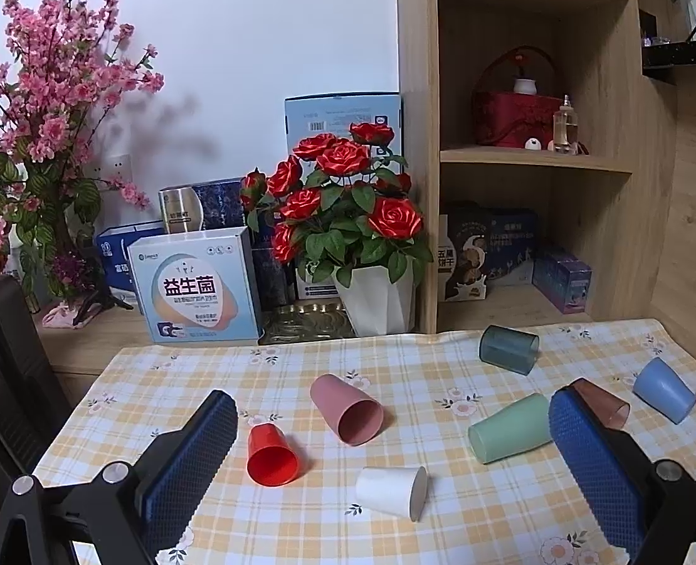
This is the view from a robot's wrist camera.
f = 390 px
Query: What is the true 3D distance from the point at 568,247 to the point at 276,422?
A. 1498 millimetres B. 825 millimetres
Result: B.
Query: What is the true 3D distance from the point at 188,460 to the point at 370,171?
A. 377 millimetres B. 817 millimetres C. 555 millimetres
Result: C.
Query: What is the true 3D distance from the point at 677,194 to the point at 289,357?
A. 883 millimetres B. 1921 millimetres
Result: A.
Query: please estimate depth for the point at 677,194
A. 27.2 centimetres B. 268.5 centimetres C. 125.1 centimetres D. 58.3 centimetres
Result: D.
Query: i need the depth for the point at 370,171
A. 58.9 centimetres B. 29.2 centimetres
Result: A.
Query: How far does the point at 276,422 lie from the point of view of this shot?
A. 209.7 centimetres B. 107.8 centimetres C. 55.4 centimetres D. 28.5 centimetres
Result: C.
